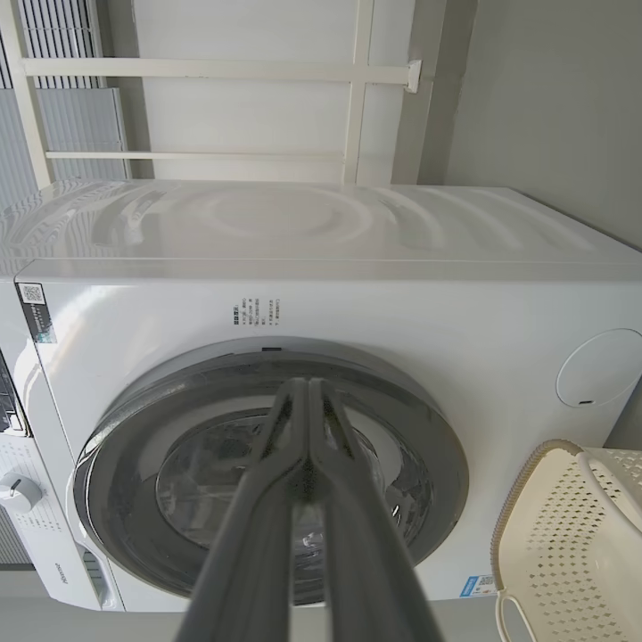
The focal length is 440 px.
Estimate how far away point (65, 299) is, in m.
0.400
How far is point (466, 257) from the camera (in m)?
0.452
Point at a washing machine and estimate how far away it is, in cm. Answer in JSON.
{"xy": [127, 308], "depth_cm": 40.9}
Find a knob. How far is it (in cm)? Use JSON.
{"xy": [15, 491], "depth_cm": 51.3}
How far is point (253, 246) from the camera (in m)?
0.469
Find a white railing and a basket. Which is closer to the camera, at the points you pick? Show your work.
White railing: at (360, 74), depth ≈ 100.5 cm
Basket: at (618, 576), depth ≈ 55.7 cm
Depths: 55.7 < 100.5
Closer to the camera: basket
